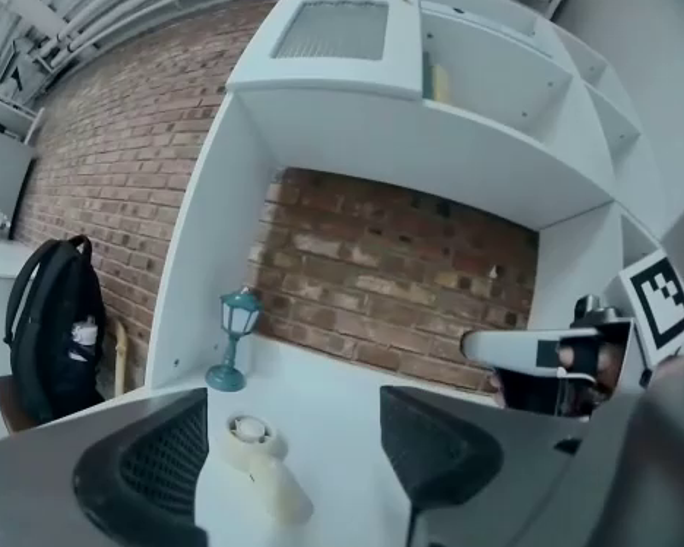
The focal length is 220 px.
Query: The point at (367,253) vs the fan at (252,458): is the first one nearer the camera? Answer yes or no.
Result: No.
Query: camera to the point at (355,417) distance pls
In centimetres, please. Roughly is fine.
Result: Roughly 40 cm.
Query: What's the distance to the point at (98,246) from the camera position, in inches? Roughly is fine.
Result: Roughly 23 in.
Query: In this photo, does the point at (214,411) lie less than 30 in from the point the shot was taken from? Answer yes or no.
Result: Yes.
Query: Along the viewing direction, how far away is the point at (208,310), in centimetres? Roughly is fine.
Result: Roughly 37 cm.
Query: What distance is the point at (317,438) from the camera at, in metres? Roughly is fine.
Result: Roughly 0.31 m.
